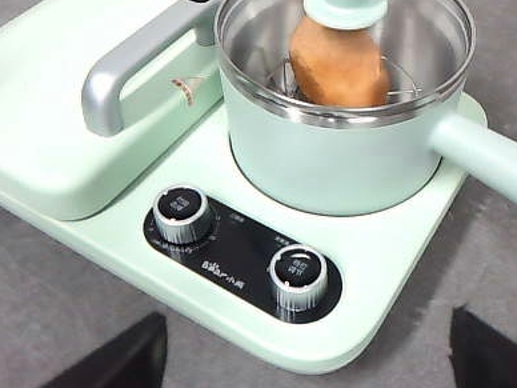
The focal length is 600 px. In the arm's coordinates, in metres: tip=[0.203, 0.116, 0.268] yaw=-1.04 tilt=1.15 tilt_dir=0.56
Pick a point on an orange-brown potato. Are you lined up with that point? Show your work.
Orange-brown potato: pixel (336, 62)
Going straight down, the gripper lands: below the image
Error right in the image ≈ 0.013 m
Error up in the image ≈ 0.233 m
Image right, in the arm's axes = (cos(yaw), sin(yaw)) = (cos(-1.04), sin(-1.04)) = (0.506, -0.862)
Image up, in the arm's axes = (-sin(yaw), cos(yaw)) = (0.862, 0.506)
Move = error right * image right + error up * image up = 0.013 * (0.506, -0.862) + 0.233 * (0.862, 0.506) = (0.207, 0.107) m
Goal = tip + move = (0.203, 0.116) + (0.207, 0.107) = (0.410, 0.223) m
Distance to move = sqrt(0.207^2 + 0.107^2) = 0.233 m
Lined up (within 0.02 m)? 0.233 >= 0.02, so no
